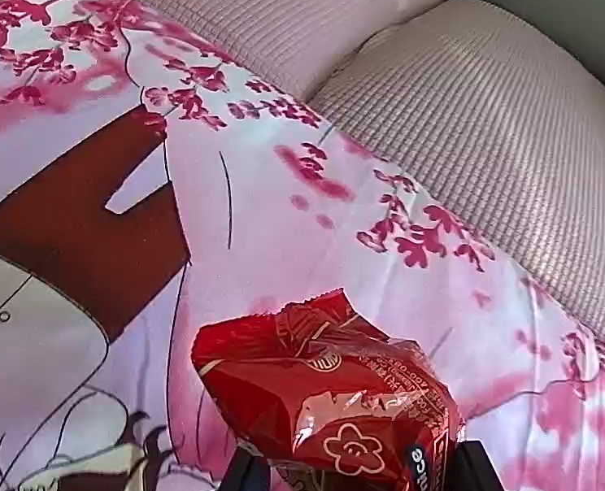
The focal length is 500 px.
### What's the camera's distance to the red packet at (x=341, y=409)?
9.1 centimeters, roughly.

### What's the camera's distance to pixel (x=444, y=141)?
37.8 centimeters, roughly.

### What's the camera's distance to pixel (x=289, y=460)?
8.5 centimeters, roughly.

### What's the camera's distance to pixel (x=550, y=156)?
41.2 centimeters, roughly.

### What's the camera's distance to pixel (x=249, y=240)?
23.5 centimeters, roughly.

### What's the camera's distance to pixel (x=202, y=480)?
17.0 centimeters, roughly.

